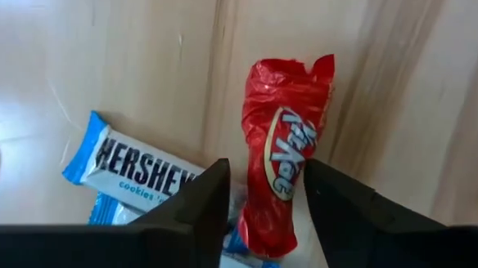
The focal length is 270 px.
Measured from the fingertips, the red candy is 1.4 inches away.
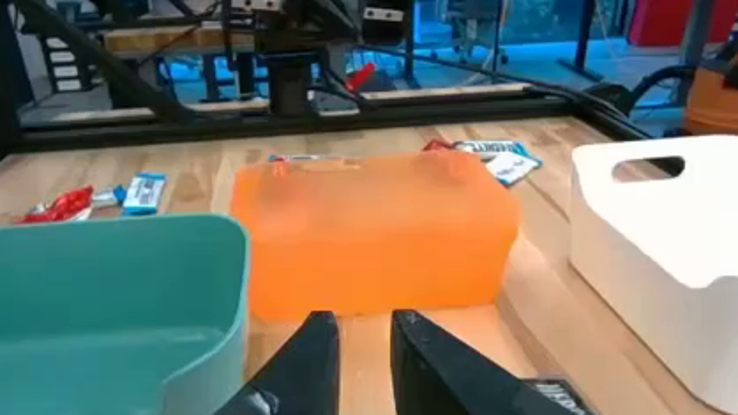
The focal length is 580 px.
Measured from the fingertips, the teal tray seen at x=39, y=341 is 12.2 inches away.
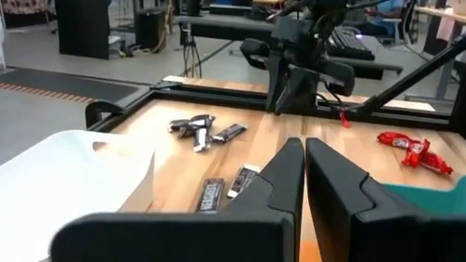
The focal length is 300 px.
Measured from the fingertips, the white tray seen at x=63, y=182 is 16.8 inches away.
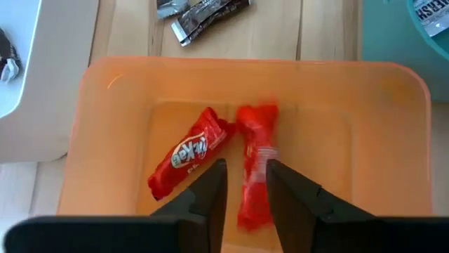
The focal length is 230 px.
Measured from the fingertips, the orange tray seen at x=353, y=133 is 4.0 inches away.
